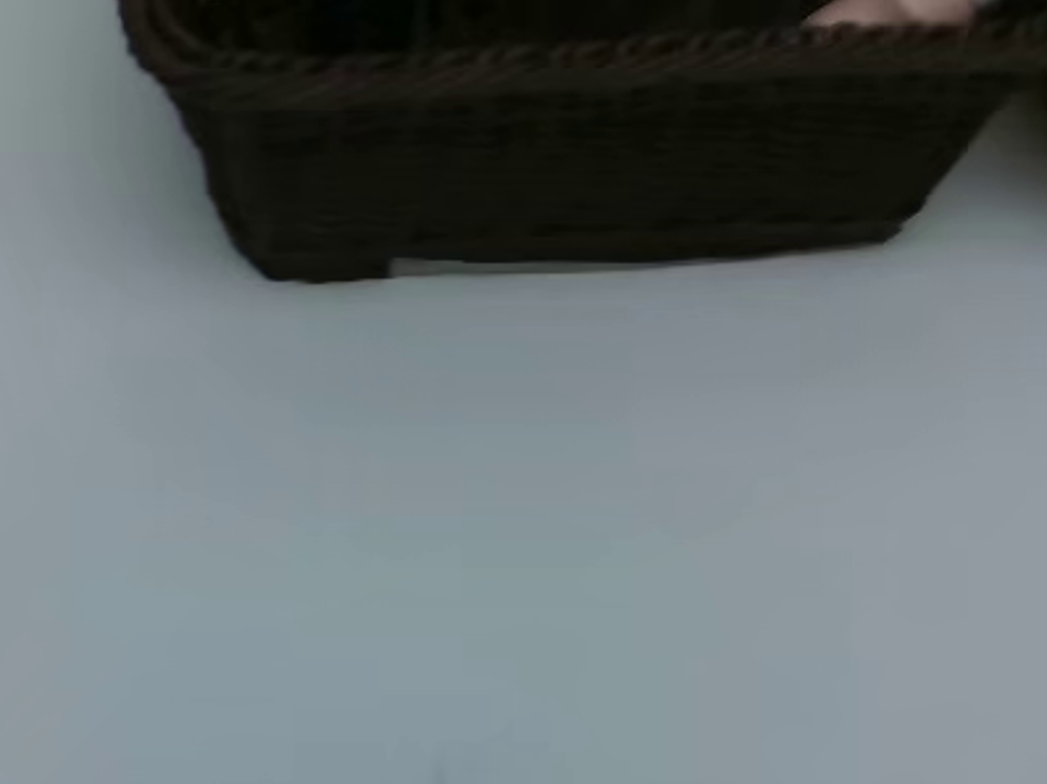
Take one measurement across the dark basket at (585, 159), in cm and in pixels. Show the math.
True size ≈ 24.3 cm
Edge pixels: (188, 134), (977, 134)
Apparent size = 977 - 188 = 789 px
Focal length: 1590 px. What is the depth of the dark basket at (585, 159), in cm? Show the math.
Depth = focal length * true size / apparent size = 1590 * 24.3 / 789 = 49.0 cm
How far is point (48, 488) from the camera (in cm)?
48.1
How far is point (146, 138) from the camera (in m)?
0.570
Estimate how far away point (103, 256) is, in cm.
53.7
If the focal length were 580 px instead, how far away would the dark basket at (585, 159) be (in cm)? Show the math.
Depth = focal length * true size / apparent size = 580 * 24.3 / 789 = 17.9 cm
